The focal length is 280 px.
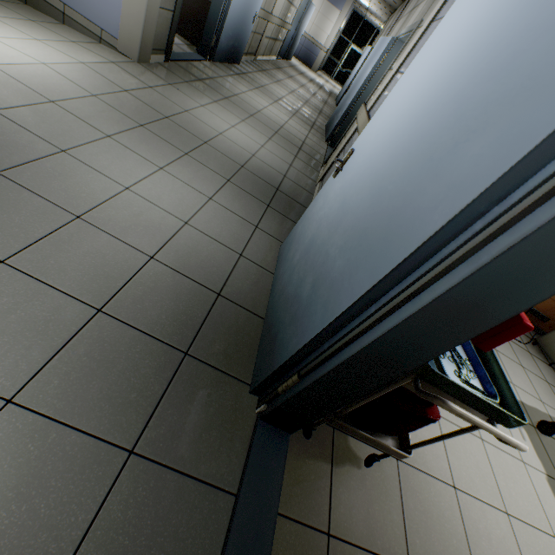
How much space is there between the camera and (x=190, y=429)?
4.31 feet

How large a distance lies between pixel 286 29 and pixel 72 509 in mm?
13037

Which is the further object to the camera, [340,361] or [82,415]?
[82,415]

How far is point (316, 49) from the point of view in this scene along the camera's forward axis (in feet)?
48.0

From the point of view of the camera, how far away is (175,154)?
2.79 metres

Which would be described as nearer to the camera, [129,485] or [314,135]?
[129,485]

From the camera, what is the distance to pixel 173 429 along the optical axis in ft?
4.20

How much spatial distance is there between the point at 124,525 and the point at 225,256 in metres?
1.61

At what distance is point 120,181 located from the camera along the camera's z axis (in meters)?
2.14

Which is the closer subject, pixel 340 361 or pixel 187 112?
pixel 340 361

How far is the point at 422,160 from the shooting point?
1013 mm

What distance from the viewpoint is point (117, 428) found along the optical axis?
1180 millimetres

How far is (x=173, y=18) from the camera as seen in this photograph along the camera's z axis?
3.97 m

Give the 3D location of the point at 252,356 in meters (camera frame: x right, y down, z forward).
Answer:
(-0.15, 0.50, 1.74)

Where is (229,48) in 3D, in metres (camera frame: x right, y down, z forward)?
(-1.03, -4.90, 5.93)

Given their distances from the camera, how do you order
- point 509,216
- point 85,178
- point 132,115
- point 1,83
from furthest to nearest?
point 132,115 → point 1,83 → point 85,178 → point 509,216

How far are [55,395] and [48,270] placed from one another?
0.66m

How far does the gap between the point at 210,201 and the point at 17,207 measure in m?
1.34

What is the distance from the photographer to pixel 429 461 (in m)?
1.91

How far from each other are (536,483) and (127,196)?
160 inches

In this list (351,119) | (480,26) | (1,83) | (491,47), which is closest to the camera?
(491,47)

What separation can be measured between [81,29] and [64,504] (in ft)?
17.2

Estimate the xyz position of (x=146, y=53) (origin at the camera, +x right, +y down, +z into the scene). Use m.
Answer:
(-1.81, -3.09, 3.83)
